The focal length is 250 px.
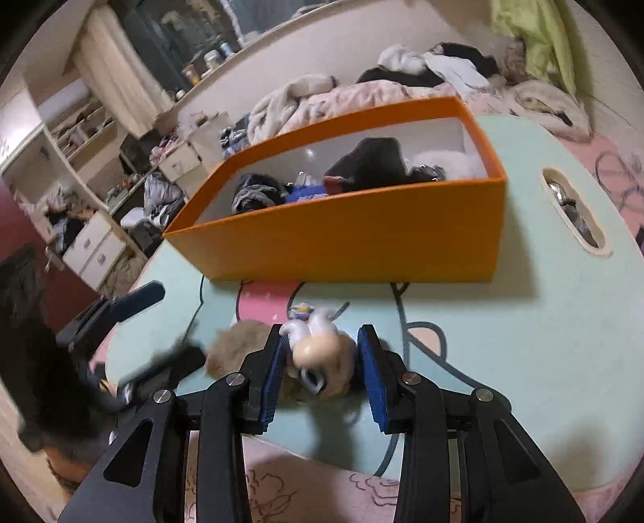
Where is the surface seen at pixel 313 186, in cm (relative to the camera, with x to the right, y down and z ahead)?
(-0.6, -7.2, 20.5)

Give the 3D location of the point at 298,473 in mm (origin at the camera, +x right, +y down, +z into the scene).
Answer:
(-10, 94, 86)

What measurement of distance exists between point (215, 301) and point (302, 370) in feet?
0.44

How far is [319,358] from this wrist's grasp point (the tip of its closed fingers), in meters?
0.03

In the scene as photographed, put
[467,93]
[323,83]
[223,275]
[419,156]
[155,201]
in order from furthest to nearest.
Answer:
[155,201] → [323,83] → [467,93] → [223,275] → [419,156]

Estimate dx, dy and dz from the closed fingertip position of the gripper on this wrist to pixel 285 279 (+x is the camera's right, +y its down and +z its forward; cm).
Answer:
(-2.6, -3.0, 4.6)

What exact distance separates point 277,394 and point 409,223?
0.282 ft

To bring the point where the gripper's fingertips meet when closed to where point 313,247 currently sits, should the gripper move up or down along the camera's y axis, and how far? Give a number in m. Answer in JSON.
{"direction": "up", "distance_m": 0.049}

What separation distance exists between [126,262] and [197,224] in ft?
6.18

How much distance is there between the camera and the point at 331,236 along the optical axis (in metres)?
0.12

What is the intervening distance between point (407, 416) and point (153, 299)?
0.19m

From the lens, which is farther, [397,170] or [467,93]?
[467,93]

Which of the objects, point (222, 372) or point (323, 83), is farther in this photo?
point (323, 83)

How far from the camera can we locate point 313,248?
0.13 m

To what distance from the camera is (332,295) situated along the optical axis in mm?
156

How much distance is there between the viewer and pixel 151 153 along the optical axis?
1.39m

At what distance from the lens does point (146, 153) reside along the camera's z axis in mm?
1494

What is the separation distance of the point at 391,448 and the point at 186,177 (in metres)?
1.70

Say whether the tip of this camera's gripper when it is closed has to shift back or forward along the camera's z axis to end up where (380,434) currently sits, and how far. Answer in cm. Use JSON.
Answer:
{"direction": "back", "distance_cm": 3.6}

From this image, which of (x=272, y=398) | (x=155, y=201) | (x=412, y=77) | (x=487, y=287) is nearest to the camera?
(x=272, y=398)

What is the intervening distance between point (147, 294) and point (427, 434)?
7.97 inches

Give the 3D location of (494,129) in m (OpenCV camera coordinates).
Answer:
(0.199, -0.161, 0.197)

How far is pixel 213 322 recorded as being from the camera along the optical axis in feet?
0.62

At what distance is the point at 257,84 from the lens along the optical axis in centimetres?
113.1

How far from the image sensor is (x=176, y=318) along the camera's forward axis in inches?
8.54

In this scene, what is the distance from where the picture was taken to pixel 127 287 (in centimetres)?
146.3

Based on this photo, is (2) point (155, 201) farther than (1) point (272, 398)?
Yes
